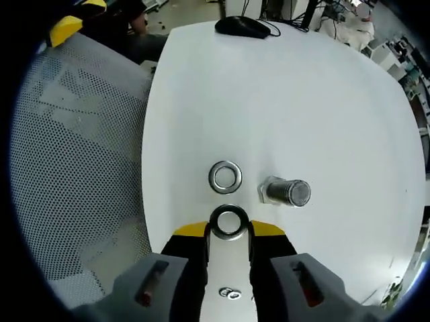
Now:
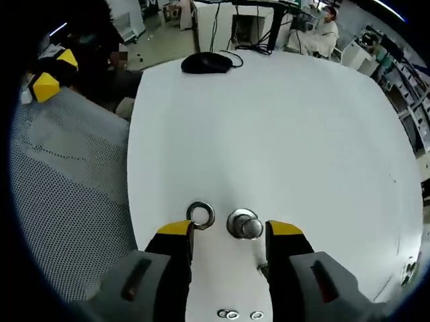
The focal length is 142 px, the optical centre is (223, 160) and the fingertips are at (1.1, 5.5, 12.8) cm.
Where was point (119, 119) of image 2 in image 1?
[142, 70]
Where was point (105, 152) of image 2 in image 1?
[120, 105]
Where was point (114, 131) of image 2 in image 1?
[135, 82]
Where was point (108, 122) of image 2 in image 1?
[129, 72]
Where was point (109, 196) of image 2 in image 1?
[120, 152]
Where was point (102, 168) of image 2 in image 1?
[115, 122]
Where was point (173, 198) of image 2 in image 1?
[193, 159]
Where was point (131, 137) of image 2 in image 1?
[153, 89]
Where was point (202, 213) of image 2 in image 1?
[228, 174]
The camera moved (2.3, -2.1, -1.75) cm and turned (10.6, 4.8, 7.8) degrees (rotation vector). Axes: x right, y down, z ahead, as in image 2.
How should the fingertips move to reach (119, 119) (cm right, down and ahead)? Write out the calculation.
Same point in image 1: (142, 70)
Lens distortion: too large to triangulate
Depth ≈ 20.7 cm
Right of the camera ≈ -19.6 cm
Down from the camera ≈ -7.8 cm
From the fingertips = (right, down, depth) - fingertips = (-19.6, -7.8, 20.7) - (1.1, 5.5, 12.8) = (-20.7, -13.3, 7.9) cm
If I closed now, would that point be between the fingertips? no
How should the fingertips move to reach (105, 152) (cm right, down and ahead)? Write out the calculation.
Same point in image 1: (120, 105)
Lens distortion: too large to triangulate
Depth ≈ 17.3 cm
Right of the camera ≈ -19.6 cm
Down from the camera ≈ -1.4 cm
From the fingertips = (right, down, depth) - fingertips = (-19.6, -1.4, 17.3) - (1.1, 5.5, 12.8) = (-20.7, -6.9, 4.5) cm
If I closed now, would that point be between the fingertips? no
